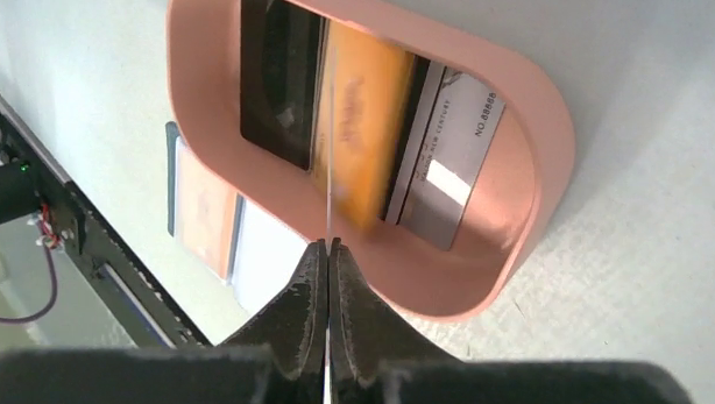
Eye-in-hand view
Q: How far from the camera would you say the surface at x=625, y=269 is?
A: The z-distance from the camera to the surface at x=625, y=269 is 0.185 meters.
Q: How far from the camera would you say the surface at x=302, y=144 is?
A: The z-distance from the camera to the surface at x=302, y=144 is 0.249 meters.
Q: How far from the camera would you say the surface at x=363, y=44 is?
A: The z-distance from the camera to the surface at x=363, y=44 is 0.200 meters.
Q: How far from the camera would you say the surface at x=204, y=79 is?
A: The z-distance from the camera to the surface at x=204, y=79 is 0.261 meters.
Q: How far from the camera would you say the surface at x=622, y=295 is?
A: The z-distance from the camera to the surface at x=622, y=295 is 0.190 meters.
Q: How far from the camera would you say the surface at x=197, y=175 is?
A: The z-distance from the camera to the surface at x=197, y=175 is 0.323 meters.
